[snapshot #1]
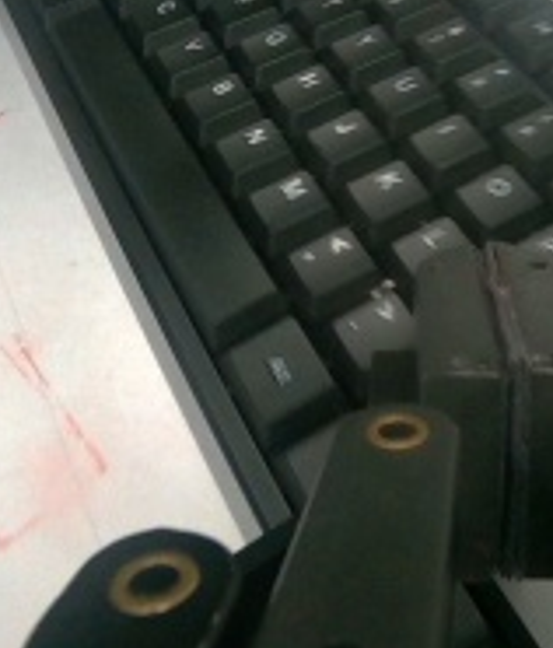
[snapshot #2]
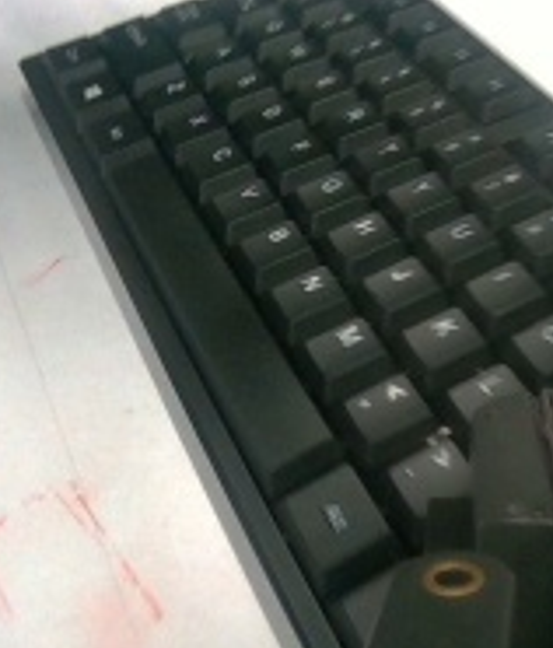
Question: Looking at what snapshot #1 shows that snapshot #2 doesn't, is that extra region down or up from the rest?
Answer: down

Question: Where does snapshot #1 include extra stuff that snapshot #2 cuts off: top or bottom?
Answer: bottom

